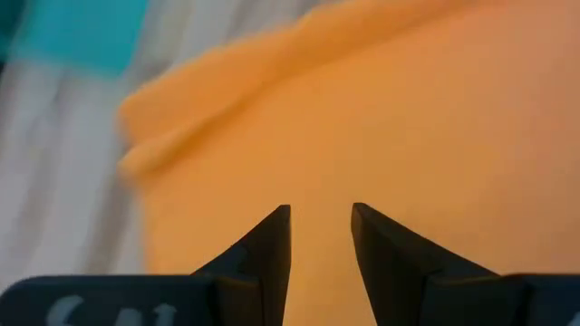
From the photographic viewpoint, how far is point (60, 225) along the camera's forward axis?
0.253 metres

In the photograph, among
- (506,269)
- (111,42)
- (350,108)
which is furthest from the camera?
(111,42)

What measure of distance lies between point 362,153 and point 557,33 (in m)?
0.113

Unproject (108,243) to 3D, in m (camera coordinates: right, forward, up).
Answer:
(-0.147, 0.232, -0.061)

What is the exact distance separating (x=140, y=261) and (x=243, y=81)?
154 mm

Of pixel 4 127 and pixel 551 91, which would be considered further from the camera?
pixel 4 127

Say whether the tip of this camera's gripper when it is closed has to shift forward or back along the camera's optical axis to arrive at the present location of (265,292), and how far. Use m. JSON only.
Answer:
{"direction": "back", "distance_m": 0.050}

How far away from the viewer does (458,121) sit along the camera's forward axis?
156 millimetres

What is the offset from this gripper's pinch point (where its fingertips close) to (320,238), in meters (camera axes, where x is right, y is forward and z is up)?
(0.006, 0.063, -0.024)

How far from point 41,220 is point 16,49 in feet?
0.623

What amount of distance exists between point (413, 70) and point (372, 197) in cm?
7.7

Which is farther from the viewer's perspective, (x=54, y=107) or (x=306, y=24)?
(x=54, y=107)

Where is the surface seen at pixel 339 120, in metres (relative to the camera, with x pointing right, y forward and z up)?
(0.028, 0.178, 0.027)

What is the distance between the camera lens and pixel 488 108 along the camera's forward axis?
0.499ft

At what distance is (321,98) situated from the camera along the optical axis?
0.183m

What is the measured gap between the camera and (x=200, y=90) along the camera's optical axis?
0.206 metres

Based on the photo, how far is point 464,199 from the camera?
15.1cm

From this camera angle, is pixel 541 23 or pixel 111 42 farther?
pixel 111 42

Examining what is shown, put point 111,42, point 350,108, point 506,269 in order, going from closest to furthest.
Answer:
point 506,269 < point 350,108 < point 111,42

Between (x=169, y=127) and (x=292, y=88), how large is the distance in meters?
0.097

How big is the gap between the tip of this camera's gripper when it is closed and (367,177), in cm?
6.8

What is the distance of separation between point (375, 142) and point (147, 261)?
18.2 centimetres

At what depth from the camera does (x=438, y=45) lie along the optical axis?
165mm

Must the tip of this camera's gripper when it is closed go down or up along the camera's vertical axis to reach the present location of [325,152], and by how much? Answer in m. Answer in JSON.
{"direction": "up", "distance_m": 0.027}

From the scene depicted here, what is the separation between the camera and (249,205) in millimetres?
194

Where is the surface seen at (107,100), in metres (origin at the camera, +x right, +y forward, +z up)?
(-0.161, 0.253, 0.057)

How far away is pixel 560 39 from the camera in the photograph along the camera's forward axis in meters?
0.146
